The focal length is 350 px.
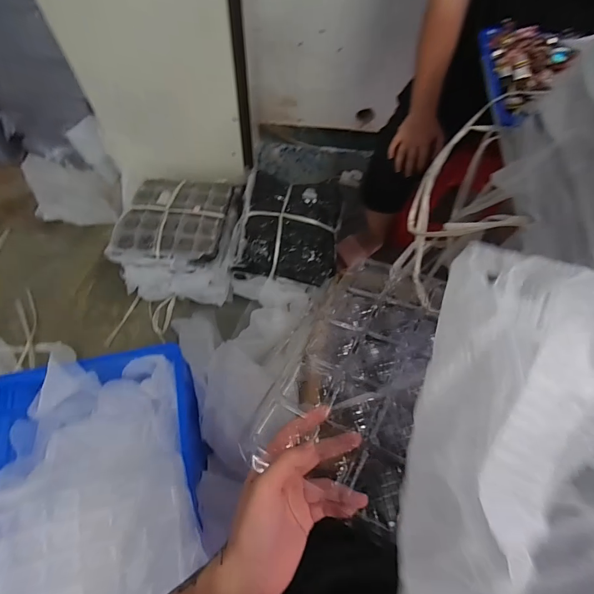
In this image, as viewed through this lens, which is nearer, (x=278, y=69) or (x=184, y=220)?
(x=184, y=220)

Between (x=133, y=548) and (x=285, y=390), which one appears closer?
(x=285, y=390)

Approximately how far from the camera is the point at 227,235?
3.512ft

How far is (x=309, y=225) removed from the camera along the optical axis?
1.032 meters

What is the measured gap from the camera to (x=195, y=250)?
0.990m

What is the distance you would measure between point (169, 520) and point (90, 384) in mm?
356

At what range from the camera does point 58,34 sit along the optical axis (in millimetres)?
825

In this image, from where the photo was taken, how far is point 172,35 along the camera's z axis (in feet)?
2.784

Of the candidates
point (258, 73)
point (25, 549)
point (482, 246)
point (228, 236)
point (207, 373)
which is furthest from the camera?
point (258, 73)

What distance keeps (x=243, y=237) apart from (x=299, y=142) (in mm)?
641

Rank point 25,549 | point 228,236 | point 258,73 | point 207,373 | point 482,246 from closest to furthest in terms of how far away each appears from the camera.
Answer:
1. point 482,246
2. point 25,549
3. point 207,373
4. point 228,236
5. point 258,73

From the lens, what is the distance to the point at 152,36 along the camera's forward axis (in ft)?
2.721

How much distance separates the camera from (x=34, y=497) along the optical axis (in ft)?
2.112

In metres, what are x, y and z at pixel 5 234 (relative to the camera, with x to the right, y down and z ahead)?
(-0.949, -0.203, 1.139)

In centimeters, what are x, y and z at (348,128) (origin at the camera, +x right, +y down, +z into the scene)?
(20.2, -65.6, 136.3)

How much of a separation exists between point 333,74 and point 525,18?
0.620m

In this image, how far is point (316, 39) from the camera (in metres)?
1.118

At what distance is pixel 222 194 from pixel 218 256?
21.1 cm

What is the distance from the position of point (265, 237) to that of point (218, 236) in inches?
5.54

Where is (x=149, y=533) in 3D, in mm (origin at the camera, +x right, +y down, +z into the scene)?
(-278, 447, 661)

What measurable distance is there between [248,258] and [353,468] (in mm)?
781

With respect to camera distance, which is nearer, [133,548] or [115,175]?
[133,548]

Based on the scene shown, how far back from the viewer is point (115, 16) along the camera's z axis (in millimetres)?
772
